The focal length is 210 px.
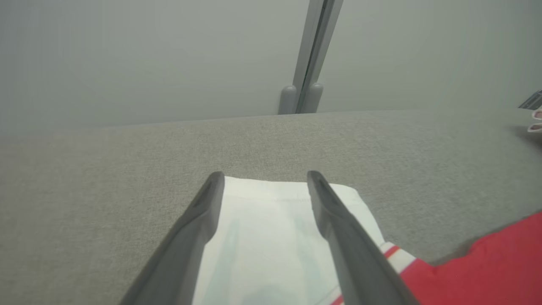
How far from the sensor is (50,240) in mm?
148

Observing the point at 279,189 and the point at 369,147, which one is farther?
the point at 369,147

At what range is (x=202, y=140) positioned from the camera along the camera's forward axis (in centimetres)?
23.8

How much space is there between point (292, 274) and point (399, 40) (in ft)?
1.72

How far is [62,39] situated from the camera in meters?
0.32

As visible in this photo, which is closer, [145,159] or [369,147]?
[145,159]

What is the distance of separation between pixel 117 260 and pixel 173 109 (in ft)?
1.24

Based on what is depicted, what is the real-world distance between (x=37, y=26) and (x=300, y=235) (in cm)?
47.4

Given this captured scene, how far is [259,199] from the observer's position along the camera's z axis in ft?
0.57

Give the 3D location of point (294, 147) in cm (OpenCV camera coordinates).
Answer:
(3.0, -0.1, 24.1)

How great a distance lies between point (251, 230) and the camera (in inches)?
6.07

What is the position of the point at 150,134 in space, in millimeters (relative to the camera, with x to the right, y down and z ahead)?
(-134, -16, 239)

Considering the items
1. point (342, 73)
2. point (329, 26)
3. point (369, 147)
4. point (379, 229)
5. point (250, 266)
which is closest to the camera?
point (250, 266)

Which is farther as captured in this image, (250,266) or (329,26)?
(329,26)

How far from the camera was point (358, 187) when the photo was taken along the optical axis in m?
0.21

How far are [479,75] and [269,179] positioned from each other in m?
0.72

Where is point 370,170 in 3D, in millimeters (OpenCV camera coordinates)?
(111, 25, 225)

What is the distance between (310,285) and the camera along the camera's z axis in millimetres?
132

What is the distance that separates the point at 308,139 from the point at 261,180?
0.09 m

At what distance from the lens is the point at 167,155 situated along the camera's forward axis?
21.6 centimetres

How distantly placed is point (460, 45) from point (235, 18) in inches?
20.88

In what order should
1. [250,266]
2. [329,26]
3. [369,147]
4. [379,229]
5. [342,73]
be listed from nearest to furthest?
[250,266] < [379,229] < [369,147] < [329,26] < [342,73]

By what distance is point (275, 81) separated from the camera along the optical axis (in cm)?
46.2
